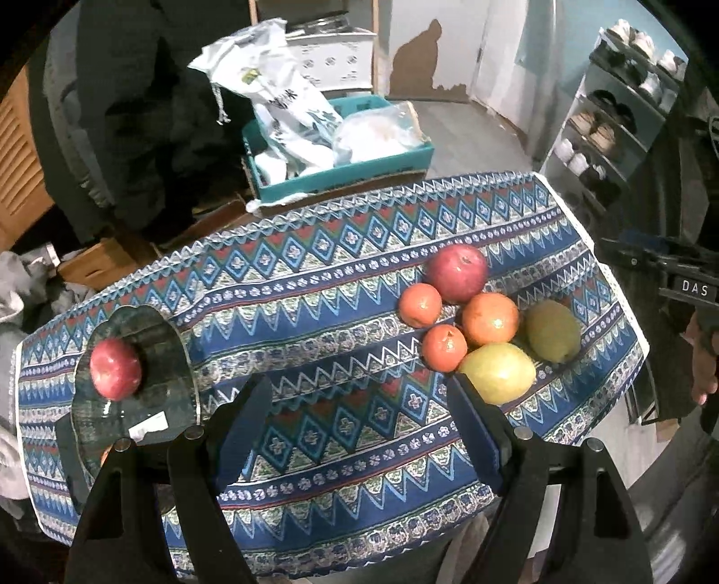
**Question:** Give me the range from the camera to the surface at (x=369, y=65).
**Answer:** Roughly 506 mm.

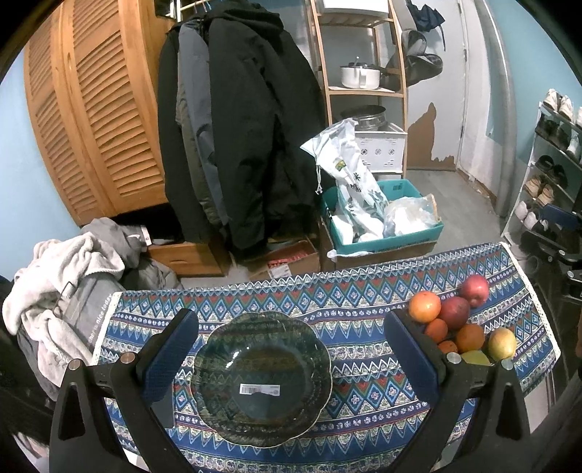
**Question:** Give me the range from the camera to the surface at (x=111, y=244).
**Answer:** Roughly 626 mm.

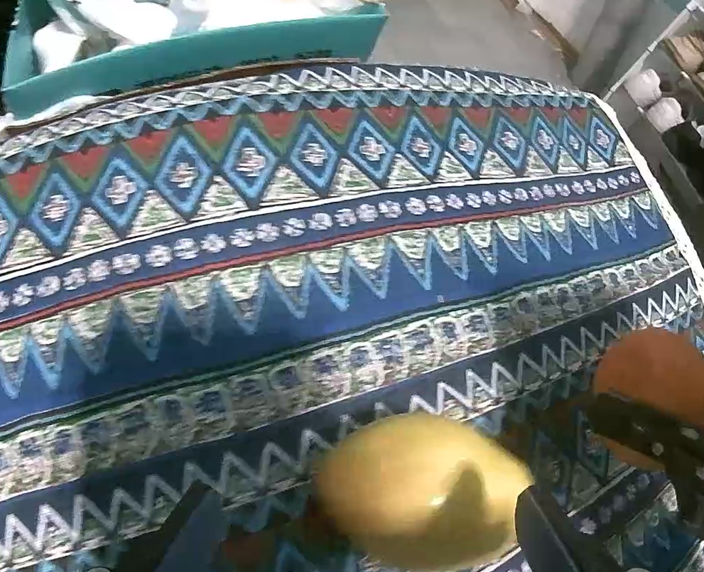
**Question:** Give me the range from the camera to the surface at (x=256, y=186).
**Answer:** Roughly 229 mm.

